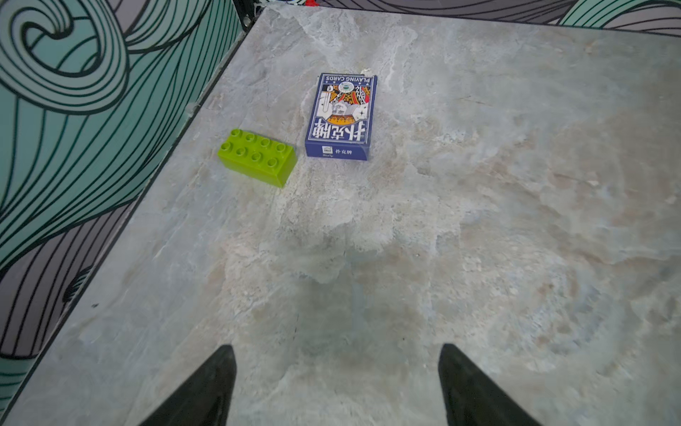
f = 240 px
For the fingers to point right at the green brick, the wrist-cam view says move up.
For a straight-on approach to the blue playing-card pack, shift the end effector 0.01 metres right and 0.07 metres up.
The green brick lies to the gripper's left.
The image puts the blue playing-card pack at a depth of 0.24 metres.
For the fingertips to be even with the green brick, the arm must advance 0.16 metres.
